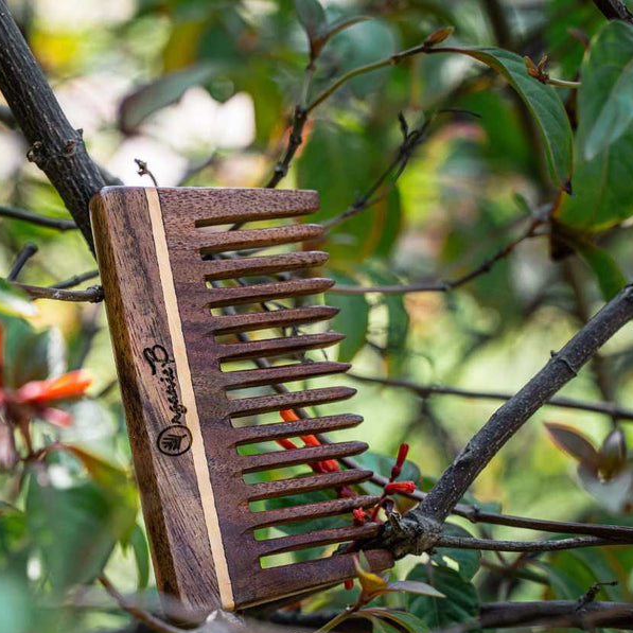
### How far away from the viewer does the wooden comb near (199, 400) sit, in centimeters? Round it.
32

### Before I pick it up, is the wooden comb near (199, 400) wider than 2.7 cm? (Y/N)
Y

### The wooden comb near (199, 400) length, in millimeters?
101

